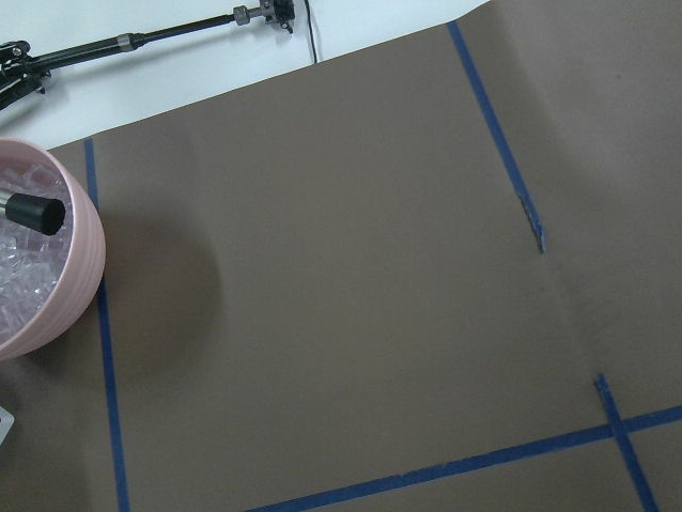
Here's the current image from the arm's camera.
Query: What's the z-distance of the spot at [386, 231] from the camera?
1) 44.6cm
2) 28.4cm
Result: 1
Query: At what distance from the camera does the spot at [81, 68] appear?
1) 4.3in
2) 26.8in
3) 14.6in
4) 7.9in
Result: 2
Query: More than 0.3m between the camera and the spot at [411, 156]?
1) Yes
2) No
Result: 1
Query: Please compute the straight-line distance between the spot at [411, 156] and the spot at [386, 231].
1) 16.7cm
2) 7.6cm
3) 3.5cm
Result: 2
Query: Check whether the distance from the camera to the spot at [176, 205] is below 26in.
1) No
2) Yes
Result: 2
